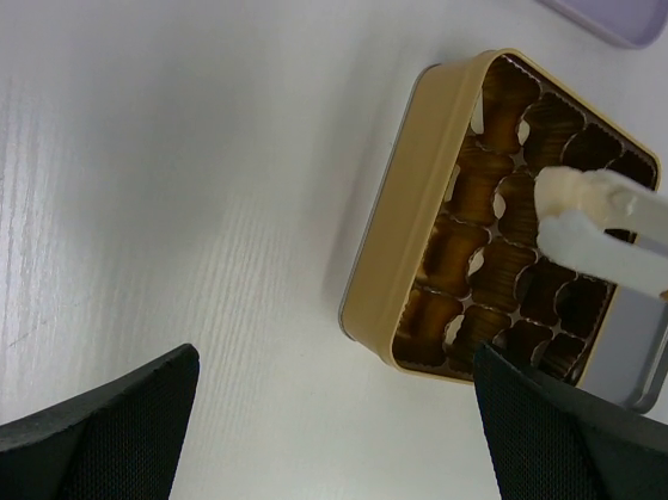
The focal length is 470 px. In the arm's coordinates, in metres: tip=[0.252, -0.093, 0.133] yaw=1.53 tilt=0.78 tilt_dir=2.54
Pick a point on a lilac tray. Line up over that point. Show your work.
Lilac tray: pixel (625, 23)
Spot straight below the gripper: (228, 273)
Error right in the picture ~ 0.306 m
Error up in the picture ~ 0.162 m
Picture right, in the arm's axes = (cos(yaw), sin(yaw)) = (cos(1.53), sin(1.53)) = (0.041, 0.999)
Picture up, in the arm's axes = (-sin(yaw), cos(yaw)) = (-0.999, 0.041)
Move = error right * picture right + error up * picture up = 0.306 * (0.041, 0.999) + 0.162 * (-0.999, 0.041) = (-0.149, 0.312) m
New position = tip + move = (0.252, -0.093) + (-0.149, 0.312) = (0.103, 0.219) m
Distance to move = sqrt((-0.149)**2 + 0.312**2) = 0.346 m
Lined up before moving (within 0.02 m)? 0.346 >= 0.02, so no
